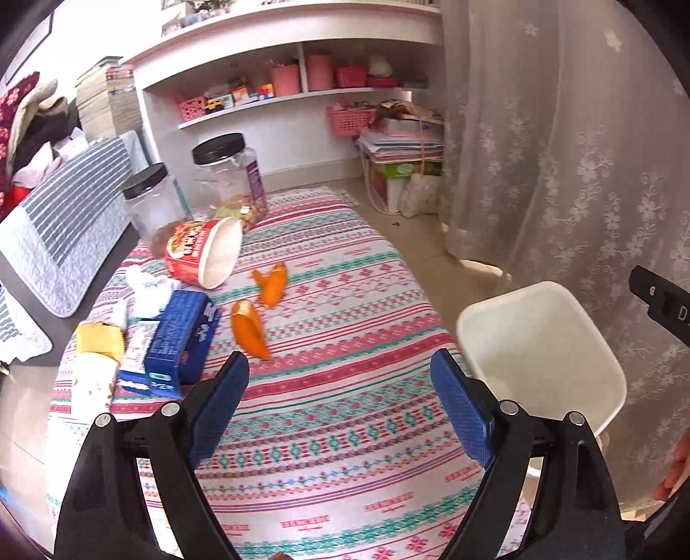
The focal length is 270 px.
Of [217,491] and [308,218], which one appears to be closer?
[217,491]

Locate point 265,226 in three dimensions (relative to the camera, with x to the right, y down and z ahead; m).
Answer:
(-0.133, -0.103, 0.450)

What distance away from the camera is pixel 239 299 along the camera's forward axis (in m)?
0.336

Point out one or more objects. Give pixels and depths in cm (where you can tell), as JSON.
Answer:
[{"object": "white bin", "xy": [539, 353], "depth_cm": 35.5}, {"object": "patterned tablecloth", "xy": [337, 431], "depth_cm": 21.2}, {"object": "tipped red noodle cup", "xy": [203, 251], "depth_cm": 30.8}, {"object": "blue carton", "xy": [181, 345], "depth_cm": 24.0}, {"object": "yellow wrapper", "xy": [100, 340]}, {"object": "striped cushion", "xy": [69, 223]}]

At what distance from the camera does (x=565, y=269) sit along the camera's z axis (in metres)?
0.367

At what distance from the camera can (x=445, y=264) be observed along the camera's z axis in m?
0.731

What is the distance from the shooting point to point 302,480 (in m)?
0.179

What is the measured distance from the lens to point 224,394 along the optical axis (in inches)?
3.42

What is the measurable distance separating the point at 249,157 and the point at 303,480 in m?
0.448

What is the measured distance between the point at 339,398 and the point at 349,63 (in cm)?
109.3

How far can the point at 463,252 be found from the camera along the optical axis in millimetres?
685

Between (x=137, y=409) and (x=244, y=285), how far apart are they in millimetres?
224

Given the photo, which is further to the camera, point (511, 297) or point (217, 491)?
point (511, 297)

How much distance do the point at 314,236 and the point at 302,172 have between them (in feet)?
2.812

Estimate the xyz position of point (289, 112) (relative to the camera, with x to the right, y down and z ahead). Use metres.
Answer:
(-0.216, -0.728, 0.937)

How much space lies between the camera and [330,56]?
0.704 m

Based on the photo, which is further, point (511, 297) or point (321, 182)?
point (321, 182)

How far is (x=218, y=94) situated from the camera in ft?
2.306
